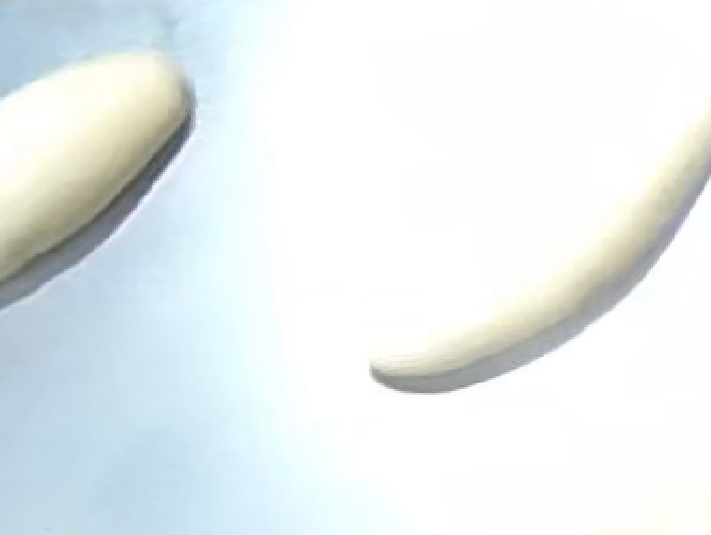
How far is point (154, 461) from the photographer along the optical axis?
0.437m

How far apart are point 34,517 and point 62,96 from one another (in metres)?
0.156

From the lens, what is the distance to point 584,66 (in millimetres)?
419

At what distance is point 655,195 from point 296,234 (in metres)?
0.126

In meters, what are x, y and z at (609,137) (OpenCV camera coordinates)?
(0.086, -0.044, 0.414)

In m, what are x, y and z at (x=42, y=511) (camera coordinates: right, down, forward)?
(-0.117, 0.091, 0.438)

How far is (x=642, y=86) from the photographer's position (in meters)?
0.412

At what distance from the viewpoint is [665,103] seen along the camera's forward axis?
1.345 ft

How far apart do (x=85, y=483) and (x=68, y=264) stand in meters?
0.082

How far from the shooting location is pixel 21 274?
435 millimetres

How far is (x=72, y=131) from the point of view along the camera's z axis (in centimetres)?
43.8

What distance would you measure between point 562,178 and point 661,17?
0.205ft

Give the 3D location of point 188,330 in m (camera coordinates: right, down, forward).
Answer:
(-0.062, 0.023, 0.439)

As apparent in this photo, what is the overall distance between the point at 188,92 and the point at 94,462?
0.468 feet

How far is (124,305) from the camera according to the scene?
44.2cm

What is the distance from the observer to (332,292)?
42.7 cm

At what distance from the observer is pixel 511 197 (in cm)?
42.1

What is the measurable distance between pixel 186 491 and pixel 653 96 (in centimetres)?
21.5
